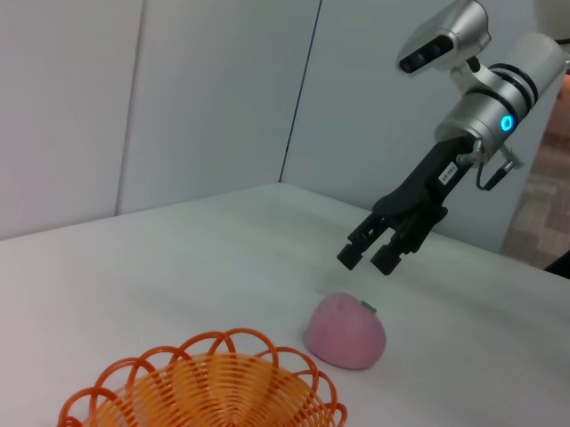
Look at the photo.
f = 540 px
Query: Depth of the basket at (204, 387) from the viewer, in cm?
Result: 32.7 cm, roughly.
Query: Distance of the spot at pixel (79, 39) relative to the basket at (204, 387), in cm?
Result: Somewhere around 33.1 cm.
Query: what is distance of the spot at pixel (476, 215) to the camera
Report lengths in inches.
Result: It's about 31.0 in away.
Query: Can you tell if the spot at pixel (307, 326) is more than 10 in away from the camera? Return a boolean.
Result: true
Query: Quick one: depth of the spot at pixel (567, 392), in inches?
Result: Depth: 17.6 in.
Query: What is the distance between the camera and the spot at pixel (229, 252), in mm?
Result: 580 mm.
